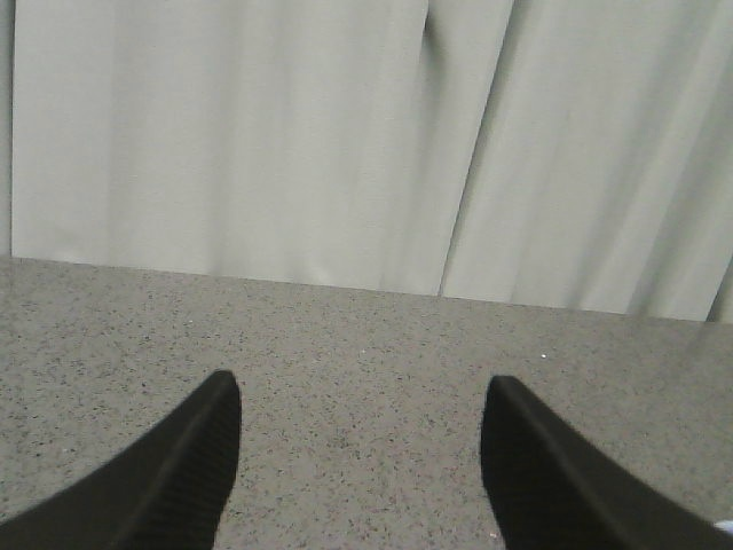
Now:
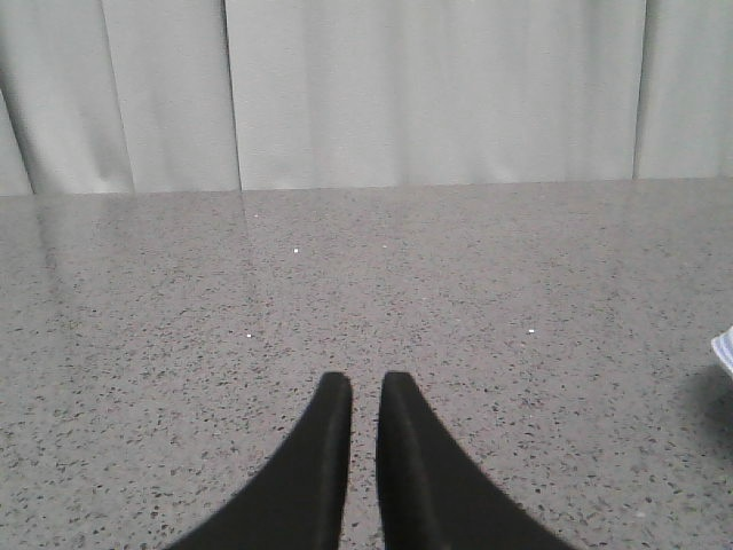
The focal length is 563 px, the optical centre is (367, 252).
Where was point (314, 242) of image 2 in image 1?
[83, 374]
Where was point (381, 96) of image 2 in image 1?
[200, 180]
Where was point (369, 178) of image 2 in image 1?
[175, 259]
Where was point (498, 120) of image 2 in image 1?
[323, 223]
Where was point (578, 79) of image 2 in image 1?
[405, 198]
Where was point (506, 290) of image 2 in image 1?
[287, 487]
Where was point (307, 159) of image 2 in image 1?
[101, 231]
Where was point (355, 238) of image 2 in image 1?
[136, 372]
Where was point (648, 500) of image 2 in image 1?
out of view
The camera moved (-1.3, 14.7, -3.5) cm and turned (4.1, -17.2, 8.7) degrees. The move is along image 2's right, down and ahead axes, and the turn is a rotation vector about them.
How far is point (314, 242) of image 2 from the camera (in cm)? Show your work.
Same point in image 1: (83, 374)
Lens distortion: small
Corrected for the turn = (83, 374) rotated by (-4.1, 17.2, -8.7) degrees = (291, 430)
Parallax in y = 430 - 242 = 188 px
Pixels from centre = 430 - 252 = 178 px
Depth = (focal length * move down - pixels from centre * move ahead) / parallax = (563 * 14.7 - 178 * (-3.5)) / 188 = (8276.1 - (-623)) / 188 = 8899.1 / 188 = 47.3 cm
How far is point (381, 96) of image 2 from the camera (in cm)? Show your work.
Same point in image 1: (200, 180)
Lens distortion: small
Corrected for the turn = (200, 180) rotated by (-4.1, 17.2, -8.7) degrees = (368, 235)
Parallax in y = 235 - 96 = 139 px
Pixels from centre = 235 - 252 = -17 px
Depth = (focal length * move down - pixels from centre * move ahead) / parallax = (563 * 14.7 - (-17) * (-3.5)) / 139 = (8276.1 - 59.5) / 139 = 8216.6 / 139 = 59.1 cm
